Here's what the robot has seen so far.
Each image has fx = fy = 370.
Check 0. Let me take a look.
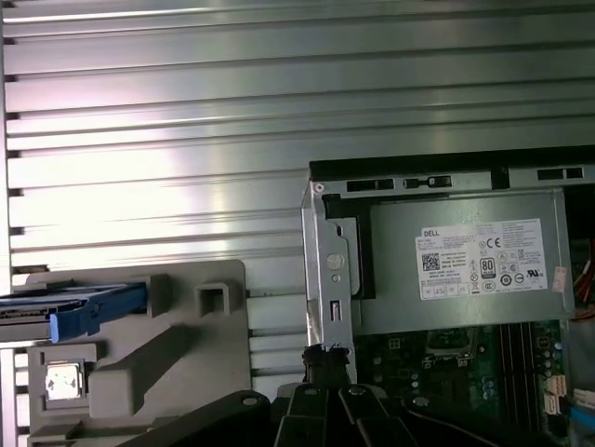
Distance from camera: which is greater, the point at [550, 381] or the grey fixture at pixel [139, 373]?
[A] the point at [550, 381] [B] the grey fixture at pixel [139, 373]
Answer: A
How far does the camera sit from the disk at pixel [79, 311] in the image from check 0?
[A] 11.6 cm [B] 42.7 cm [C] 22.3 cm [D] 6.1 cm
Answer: C
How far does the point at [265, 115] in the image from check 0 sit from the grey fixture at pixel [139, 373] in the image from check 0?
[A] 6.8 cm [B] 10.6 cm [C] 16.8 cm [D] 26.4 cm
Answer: D
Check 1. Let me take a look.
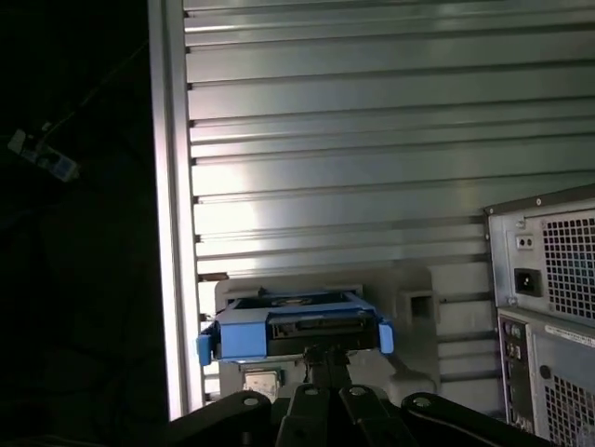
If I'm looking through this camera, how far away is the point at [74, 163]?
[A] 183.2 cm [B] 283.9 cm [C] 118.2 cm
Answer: C
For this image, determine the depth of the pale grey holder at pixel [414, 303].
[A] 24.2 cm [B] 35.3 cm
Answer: B
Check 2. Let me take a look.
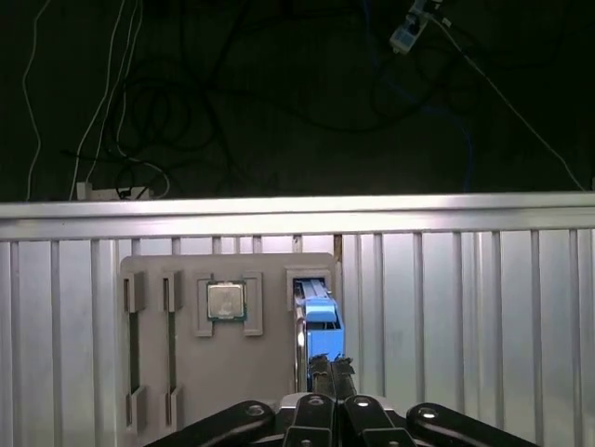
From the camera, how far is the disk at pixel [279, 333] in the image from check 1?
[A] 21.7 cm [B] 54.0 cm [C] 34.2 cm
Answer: A
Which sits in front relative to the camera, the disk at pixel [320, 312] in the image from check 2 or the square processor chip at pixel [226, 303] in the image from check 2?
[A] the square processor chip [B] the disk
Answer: B
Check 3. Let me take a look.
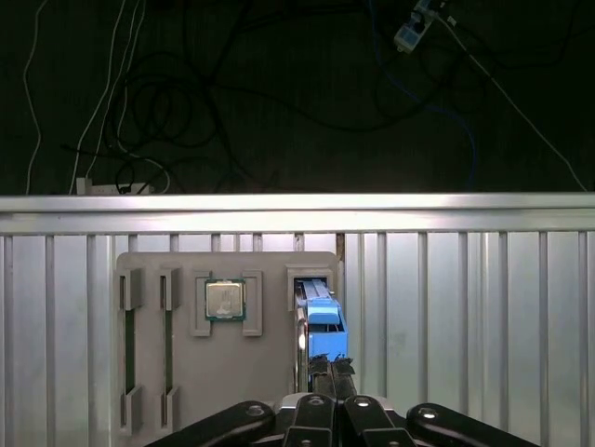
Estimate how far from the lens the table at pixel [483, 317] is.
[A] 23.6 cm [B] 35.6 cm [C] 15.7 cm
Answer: B
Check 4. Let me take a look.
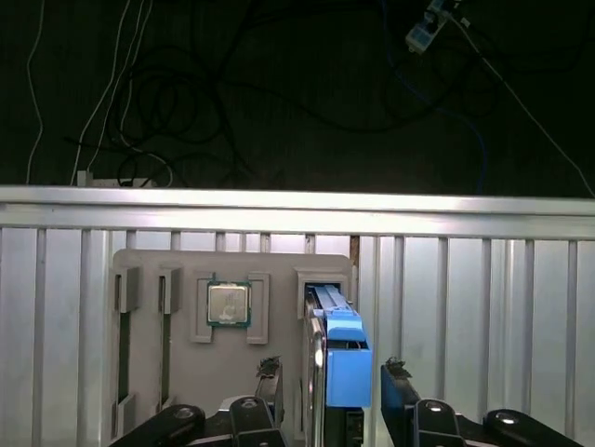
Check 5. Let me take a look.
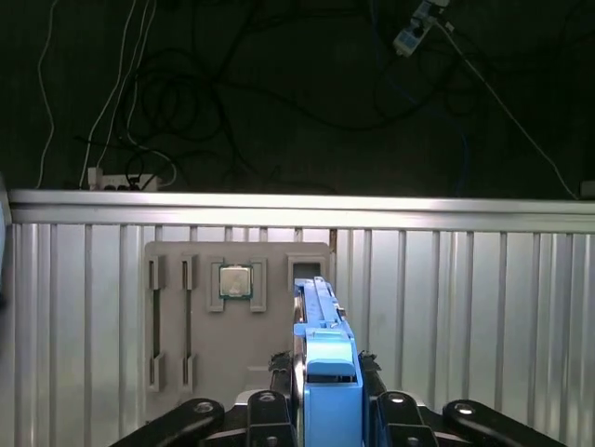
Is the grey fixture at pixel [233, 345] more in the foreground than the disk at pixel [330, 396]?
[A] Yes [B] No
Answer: B
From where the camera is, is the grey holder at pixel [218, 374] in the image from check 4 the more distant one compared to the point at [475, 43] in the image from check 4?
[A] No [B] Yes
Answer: A
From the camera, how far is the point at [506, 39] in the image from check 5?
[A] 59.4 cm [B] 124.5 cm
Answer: B
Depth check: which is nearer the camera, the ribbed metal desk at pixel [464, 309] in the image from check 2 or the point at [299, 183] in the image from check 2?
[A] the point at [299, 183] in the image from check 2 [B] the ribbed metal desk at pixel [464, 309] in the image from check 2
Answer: B
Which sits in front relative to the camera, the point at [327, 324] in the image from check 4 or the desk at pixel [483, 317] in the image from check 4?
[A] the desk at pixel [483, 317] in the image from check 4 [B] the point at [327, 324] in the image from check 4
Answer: B
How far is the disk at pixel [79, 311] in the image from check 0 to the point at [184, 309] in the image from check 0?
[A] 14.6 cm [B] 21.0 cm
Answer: A
